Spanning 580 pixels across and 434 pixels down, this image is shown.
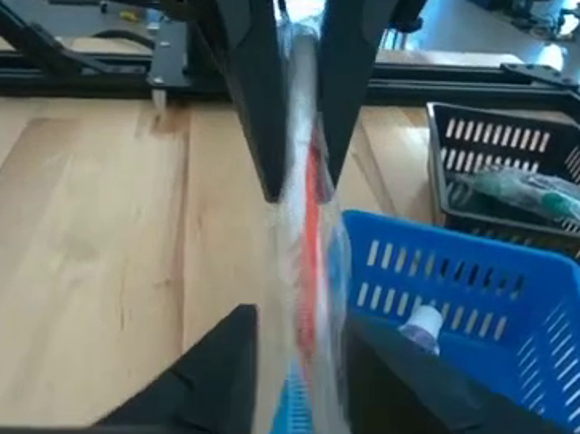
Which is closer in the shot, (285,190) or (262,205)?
(285,190)

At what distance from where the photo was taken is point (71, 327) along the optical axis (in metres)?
0.253

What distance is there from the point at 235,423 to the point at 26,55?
48.1 centimetres

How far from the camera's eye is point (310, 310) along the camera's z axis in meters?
0.110

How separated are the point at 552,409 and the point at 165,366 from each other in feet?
0.552

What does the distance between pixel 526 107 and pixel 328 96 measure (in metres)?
0.499

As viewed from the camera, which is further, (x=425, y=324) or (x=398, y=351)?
(x=425, y=324)

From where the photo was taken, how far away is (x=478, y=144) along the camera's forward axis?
1.354ft

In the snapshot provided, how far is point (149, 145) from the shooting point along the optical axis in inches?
16.32

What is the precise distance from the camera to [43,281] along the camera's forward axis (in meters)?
0.278

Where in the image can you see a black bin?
(516, 161)

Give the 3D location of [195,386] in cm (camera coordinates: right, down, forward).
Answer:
(-1.2, 2.2, 6.6)

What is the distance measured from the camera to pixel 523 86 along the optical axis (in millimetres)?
568

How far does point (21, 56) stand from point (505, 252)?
46.5 cm

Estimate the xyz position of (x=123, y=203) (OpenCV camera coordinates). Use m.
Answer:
(-0.113, -0.009, 0.346)

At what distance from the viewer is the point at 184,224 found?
0.335m

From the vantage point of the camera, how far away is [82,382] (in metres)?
0.228

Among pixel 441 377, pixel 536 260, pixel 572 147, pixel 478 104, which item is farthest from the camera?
pixel 478 104
